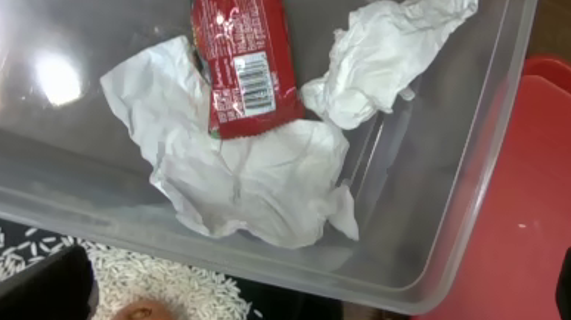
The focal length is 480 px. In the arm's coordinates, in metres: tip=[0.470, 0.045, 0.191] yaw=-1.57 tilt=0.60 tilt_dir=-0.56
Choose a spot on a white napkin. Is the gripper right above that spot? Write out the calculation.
White napkin: at (251, 183)
Where the gripper would land: (219, 177)
Offset right in the image ≈ 0.019 m
Offset up in the image ≈ -0.004 m
Image right, in the arm's axes = (cos(yaw), sin(yaw)) = (cos(-1.57), sin(-1.57)) = (0.001, -1.000)
Image up, in the arm's axes = (-sin(yaw), cos(yaw)) = (1.000, 0.001)
Move = offset right × image right + offset up × image up = 0.019 × (0.001, -1.000) + (-0.004) × (1.000, 0.001) = (-0.004, -0.019) m
New position = tip + move = (0.470, 0.045) + (-0.004, -0.019) = (0.466, 0.026) m
Distance to move = √((-0.004)² + (-0.019)²) = 0.019 m
Lined up (within 0.02 m)? 0.019 < 0.02, so yes
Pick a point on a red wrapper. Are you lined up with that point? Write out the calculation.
Red wrapper: at (238, 18)
Where the gripper would land: (219, 177)
Offset right in the image ≈ 0.008 m
Offset up in the image ≈ 0.083 m
Image right, in the arm's axes = (cos(yaw), sin(yaw)) = (cos(-1.57), sin(-1.57)) = (0.001, -1.000)
Image up, in the arm's axes = (-sin(yaw), cos(yaw)) = (1.000, 0.001)
Move = offset right × image right + offset up × image up = 0.008 × (0.001, -1.000) + 0.083 × (1.000, 0.001) = (0.083, -0.008) m
New position = tip + move = (0.470, 0.045) + (0.083, -0.008) = (0.553, 0.037) m
Distance to move = √(0.083² + (-0.008)²) = 0.083 m
Lined up (within 0.02 m)? 0.083 ≥ 0.02, so no
